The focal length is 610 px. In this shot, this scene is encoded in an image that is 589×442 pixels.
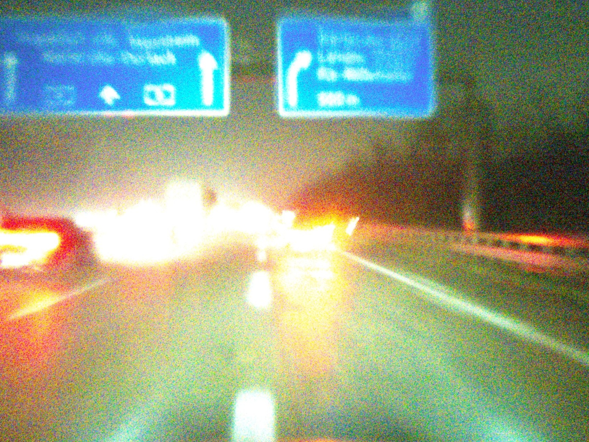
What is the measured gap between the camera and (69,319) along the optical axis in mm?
9258

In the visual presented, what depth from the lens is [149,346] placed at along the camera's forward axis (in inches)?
286

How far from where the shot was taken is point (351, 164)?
78.6 ft

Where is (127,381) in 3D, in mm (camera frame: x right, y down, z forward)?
(-1598, 1458, 5800)

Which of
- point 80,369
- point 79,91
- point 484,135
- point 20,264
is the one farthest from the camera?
point 484,135

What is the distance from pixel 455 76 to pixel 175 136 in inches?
437

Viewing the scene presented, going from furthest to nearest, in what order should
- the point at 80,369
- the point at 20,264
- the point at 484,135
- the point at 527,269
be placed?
the point at 484,135 → the point at 527,269 → the point at 20,264 → the point at 80,369

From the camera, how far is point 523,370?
20.8 ft

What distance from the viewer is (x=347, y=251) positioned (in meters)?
24.0

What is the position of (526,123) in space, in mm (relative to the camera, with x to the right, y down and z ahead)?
(11424, -4580, 29831)

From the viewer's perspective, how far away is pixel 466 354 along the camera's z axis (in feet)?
23.1

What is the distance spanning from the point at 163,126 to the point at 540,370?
19.4 m

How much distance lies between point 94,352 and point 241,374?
194 centimetres

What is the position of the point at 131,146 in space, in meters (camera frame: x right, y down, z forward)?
(-6.34, -2.78, 23.62)

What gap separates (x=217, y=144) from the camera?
2356 cm

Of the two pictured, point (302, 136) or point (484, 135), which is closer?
point (302, 136)

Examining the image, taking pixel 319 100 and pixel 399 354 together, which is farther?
pixel 319 100

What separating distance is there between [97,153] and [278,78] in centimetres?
750

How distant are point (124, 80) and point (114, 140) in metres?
2.23

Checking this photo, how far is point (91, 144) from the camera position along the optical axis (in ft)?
77.2

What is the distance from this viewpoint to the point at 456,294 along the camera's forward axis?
13.1 metres

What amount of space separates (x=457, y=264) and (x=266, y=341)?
14.5 metres

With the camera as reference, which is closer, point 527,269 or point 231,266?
point 527,269
